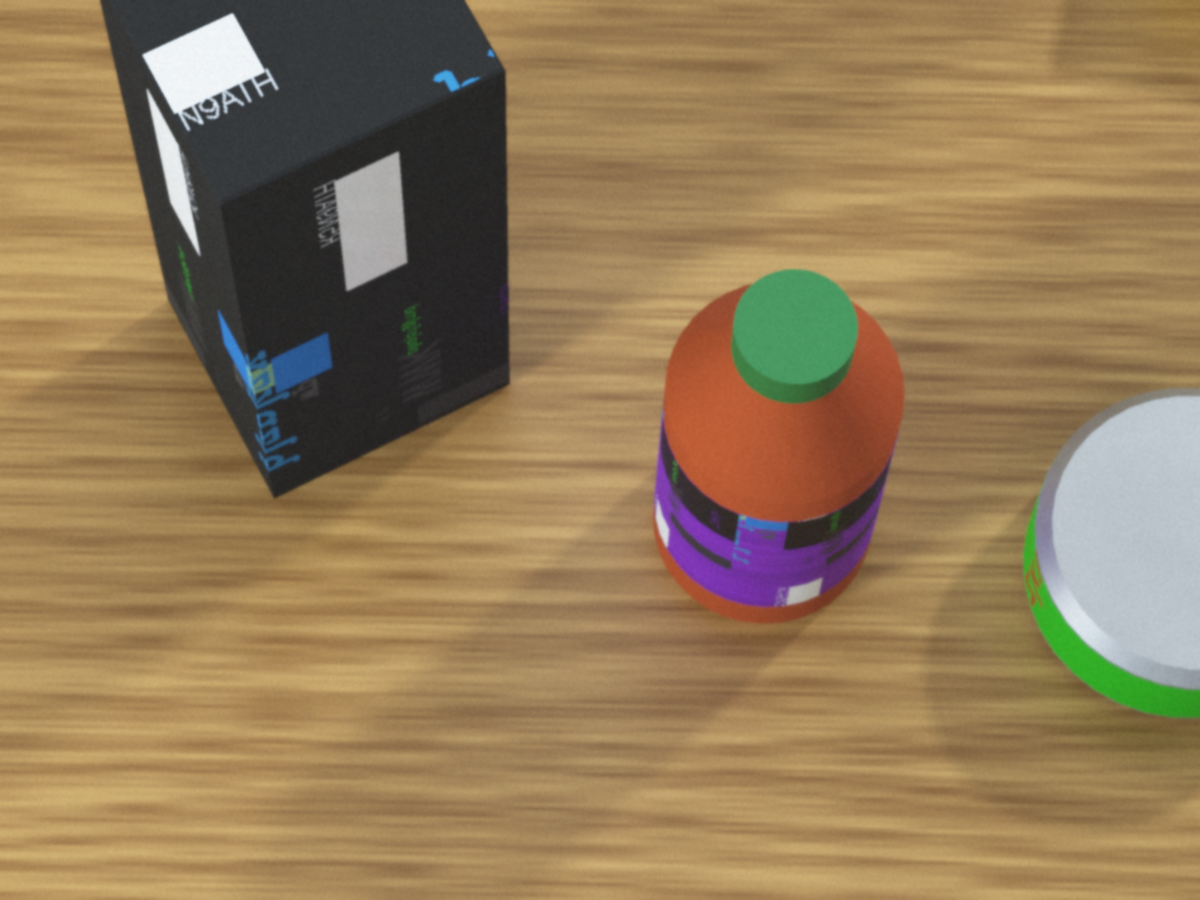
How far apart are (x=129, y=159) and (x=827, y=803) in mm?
270

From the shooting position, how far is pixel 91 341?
41.79 inches

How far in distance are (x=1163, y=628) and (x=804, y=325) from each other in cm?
15.1

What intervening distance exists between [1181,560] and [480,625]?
189 millimetres

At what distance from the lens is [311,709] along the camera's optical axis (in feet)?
3.363

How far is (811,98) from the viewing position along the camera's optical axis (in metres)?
1.092

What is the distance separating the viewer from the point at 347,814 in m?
1.015

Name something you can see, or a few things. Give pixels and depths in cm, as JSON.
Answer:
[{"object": "bottle", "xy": [775, 447], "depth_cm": 93.5}]

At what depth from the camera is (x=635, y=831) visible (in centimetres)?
101.5

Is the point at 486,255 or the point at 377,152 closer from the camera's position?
the point at 377,152

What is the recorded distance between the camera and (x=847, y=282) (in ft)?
3.516

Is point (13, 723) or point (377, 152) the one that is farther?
point (13, 723)

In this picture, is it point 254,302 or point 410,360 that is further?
point 410,360

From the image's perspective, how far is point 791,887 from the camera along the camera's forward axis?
1.010 metres

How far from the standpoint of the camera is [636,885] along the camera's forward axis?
1010 mm

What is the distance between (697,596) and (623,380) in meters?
0.068

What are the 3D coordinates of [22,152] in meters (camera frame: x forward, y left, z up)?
(1.081, 0.164, 0.084)

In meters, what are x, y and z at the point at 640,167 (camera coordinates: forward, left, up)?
(1.083, -0.012, 0.080)
